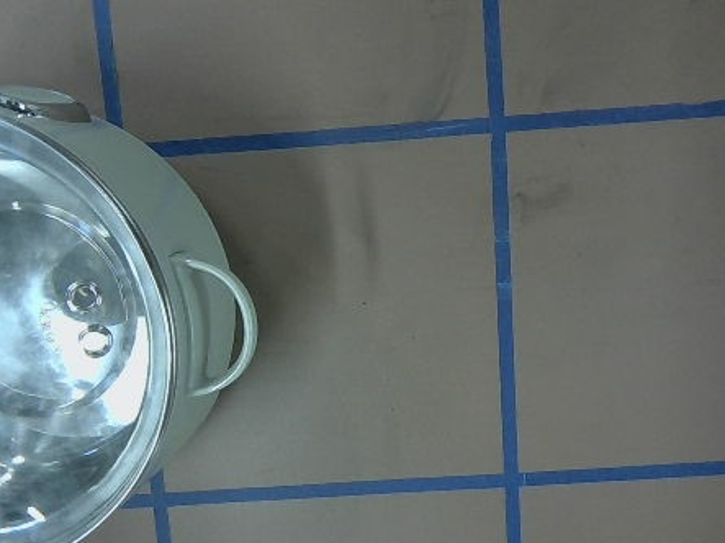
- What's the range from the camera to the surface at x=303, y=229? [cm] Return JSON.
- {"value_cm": 49.6}
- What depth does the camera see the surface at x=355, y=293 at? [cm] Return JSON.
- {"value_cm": 50.0}
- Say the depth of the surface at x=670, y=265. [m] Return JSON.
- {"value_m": 0.482}
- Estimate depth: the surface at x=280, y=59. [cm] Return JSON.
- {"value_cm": 48.1}
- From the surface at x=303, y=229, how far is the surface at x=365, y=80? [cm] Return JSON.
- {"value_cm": 10.3}
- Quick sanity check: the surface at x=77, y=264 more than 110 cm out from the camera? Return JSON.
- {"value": false}
